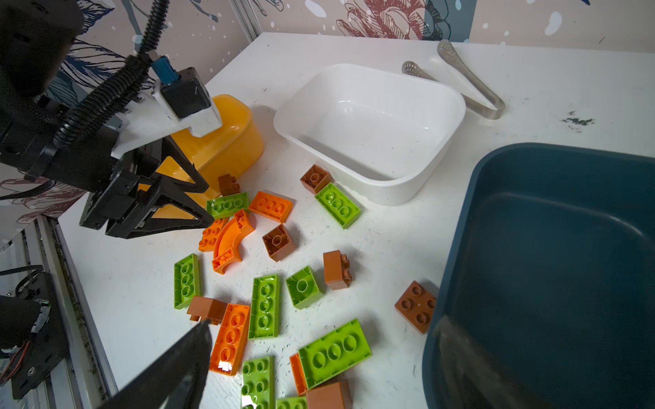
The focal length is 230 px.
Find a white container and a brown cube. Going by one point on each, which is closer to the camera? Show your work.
White container: at (376, 121), depth ≈ 37.7 cm
Brown cube: at (415, 305), depth ≈ 21.6 cm
Comparison: 21.6 < 37.7
Answer: brown cube
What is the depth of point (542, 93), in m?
0.317
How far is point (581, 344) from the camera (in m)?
0.183
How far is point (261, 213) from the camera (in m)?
0.338
